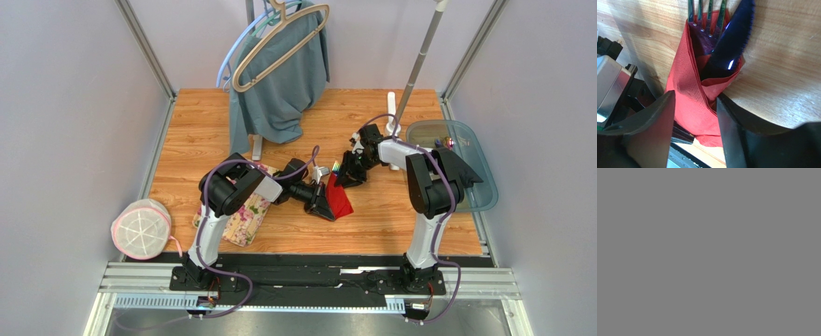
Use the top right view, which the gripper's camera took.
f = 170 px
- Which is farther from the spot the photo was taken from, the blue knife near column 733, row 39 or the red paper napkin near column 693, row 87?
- The red paper napkin.
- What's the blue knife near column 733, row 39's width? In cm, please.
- 1.5 cm.
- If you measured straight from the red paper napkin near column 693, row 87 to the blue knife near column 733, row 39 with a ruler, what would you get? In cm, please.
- 5.1 cm.
